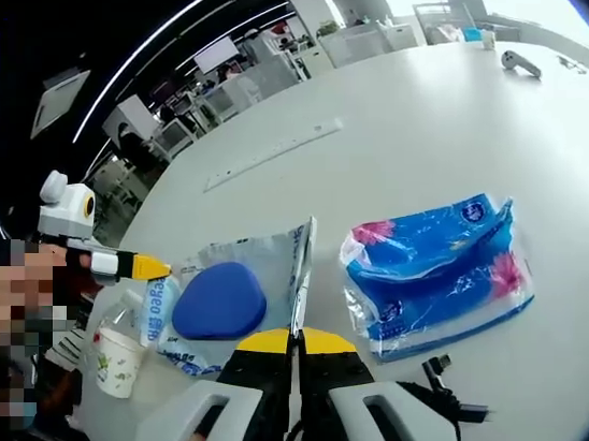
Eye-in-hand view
Operator: Compare the depth of pixel [296, 325] and pixel [312, 133]. Which is farther? Answer in a sentence.
Robot: Comparing pixel [312, 133] and pixel [296, 325], the more distant object is pixel [312, 133].
Operator: Tell which is farther away: pixel [278, 78] or the blue tissue pack @ [439, 269]. Answer in a sentence.
Robot: Ranking pixel [278, 78] and the blue tissue pack @ [439, 269] by depth, the farther comes out as pixel [278, 78].
Operator: does the white table @ [422, 141] sit closer to the lens than pixel [420, 215] does
(yes/no)
Robot: No.
Operator: how far apart the white table @ [422, 141] and the blue tissue pack @ [439, 269]
[centimetres] Answer in a sentence.
Robot: The actual distance between the white table @ [422, 141] and the blue tissue pack @ [439, 269] is close to 20.0 centimetres.
Operator: whether pixel [149, 173] is farther from the viewer than pixel [160, 388]
(yes/no)
Robot: Yes.
Operator: I need the actual distance from pixel [160, 388] to pixel [296, 325], not the on-screen one. [centimetres] Answer in a sentence.
Robot: distance from pixel [160, 388] to pixel [296, 325] is roughly 22.1 centimetres
Operator: Depth of pixel [133, 387] from the viewer, in centimetres? Answer in a sentence.
Robot: Measured from the camera, pixel [133, 387] is 18.7 centimetres away.
Operator: Give the 3D distance separating pixel [420, 215] and pixel [149, 173]. [centimetres] Answer in a sentence.
Robot: The estimated distance from pixel [149, 173] to pixel [420, 215] is 381.5 centimetres.
